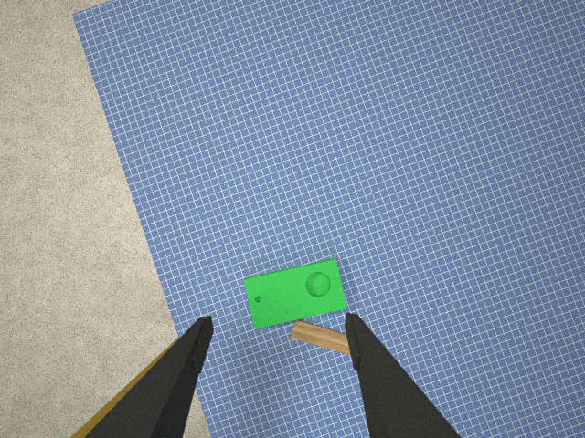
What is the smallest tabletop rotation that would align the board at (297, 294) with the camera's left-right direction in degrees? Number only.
13
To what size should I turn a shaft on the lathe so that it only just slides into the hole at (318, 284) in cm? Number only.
4.2
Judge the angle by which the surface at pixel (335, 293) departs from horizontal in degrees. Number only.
0
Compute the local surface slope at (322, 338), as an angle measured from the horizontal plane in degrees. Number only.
0
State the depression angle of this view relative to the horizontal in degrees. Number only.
88
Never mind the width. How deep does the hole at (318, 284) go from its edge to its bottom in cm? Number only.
1.1
